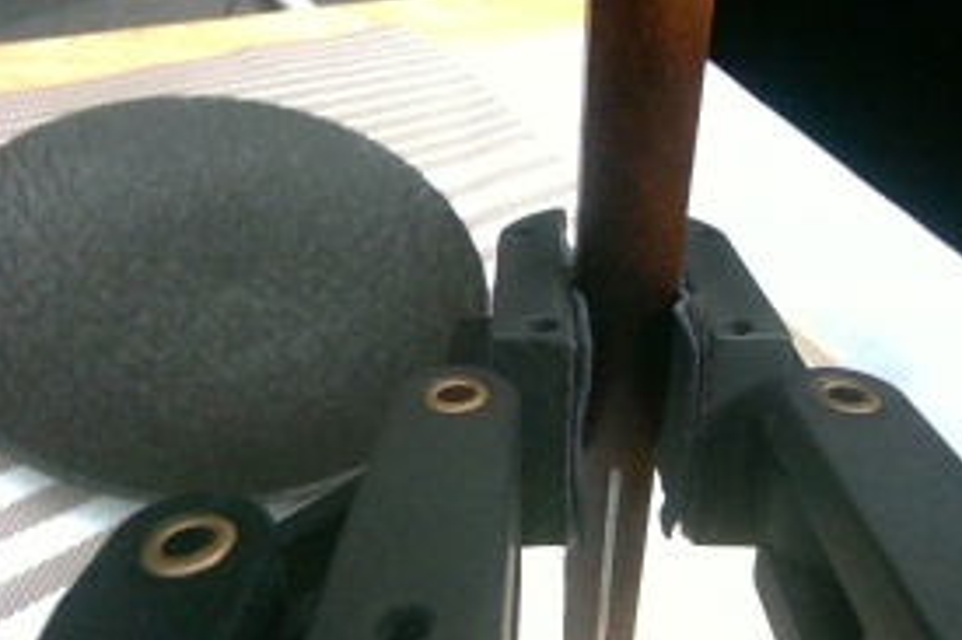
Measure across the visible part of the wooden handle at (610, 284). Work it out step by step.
Physical size ~ 1.2 cm
Edges: (574, 283), (675, 287)
Size in the image = sqrt((675 - 574)**2 + (287 - 283)**2) = 101 px
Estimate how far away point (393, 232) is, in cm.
35.4
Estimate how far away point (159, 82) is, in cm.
41.0
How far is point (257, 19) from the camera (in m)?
0.503
